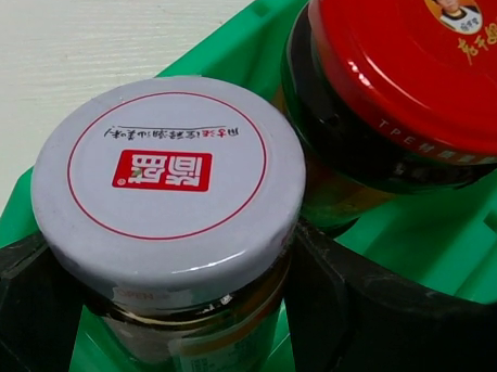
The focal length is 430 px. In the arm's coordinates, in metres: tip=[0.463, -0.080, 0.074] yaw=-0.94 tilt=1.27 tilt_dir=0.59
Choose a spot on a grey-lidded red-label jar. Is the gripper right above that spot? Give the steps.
Grey-lidded red-label jar: pixel (168, 177)
Where the gripper would land: (184, 217)
Offset right in the picture ≈ -0.008 m
Offset up in the picture ≈ -0.006 m, after correcting for the viewing angle (in raw pixels, the point is above the landing spot)
Picture right, in the arm's axes = (cos(yaw), sin(yaw)) = (cos(-0.94), sin(-0.94)) = (0.590, -0.808)
Picture up, in the arm's axes = (-sin(yaw), cos(yaw)) = (0.808, 0.590)
Move = offset right · picture right + offset up · picture up = -0.008 · (0.590, -0.808) + (-0.006) · (0.808, 0.590) = (-0.010, 0.003) m
New position = tip + move = (0.463, -0.080) + (-0.010, 0.003) = (0.453, -0.077) m
Distance to move = √((-0.010)² + 0.003²) = 0.010 m
Lined up (within 0.02 m)? 0.010 < 0.02, so yes
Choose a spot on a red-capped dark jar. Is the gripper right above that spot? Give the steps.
Red-capped dark jar: pixel (434, 25)
Where the gripper would land: (184, 217)
Offset right in the picture ≈ 0.047 m
Offset up in the picture ≈ 0.022 m
Picture right, in the arm's axes = (cos(yaw), sin(yaw)) = (cos(-0.94), sin(-0.94)) = (0.590, -0.808)
Picture up, in the arm's axes = (-sin(yaw), cos(yaw)) = (0.808, 0.590)
Move = offset right · picture right + offset up · picture up = 0.047 · (0.590, -0.808) + 0.022 · (0.808, 0.590) = (0.046, -0.025) m
New position = tip + move = (0.463, -0.080) + (0.046, -0.025) = (0.509, -0.105) m
Distance to move = √(0.046² + (-0.025)²) = 0.052 m
Lined up (within 0.02 m)? 0.052 ≥ 0.02, so no
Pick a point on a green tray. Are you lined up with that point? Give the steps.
Green tray: pixel (469, 242)
Where the gripper would land: (184, 217)
Offset right in the picture ≈ 0.093 m
Offset up in the picture ≈ -0.011 m
Picture right, in the arm's axes = (cos(yaw), sin(yaw)) = (cos(-0.94), sin(-0.94)) = (0.590, -0.808)
Picture up, in the arm's axes = (-sin(yaw), cos(yaw)) = (0.808, 0.590)
Move = offset right · picture right + offset up · picture up = 0.093 · (0.590, -0.808) + (-0.011) · (0.808, 0.590) = (0.046, -0.082) m
New position = tip + move = (0.463, -0.080) + (0.046, -0.082) = (0.509, -0.162) m
Distance to move = √(0.046² + (-0.082)²) = 0.094 m
Lined up (within 0.02 m)? 0.094 ≥ 0.02, so no
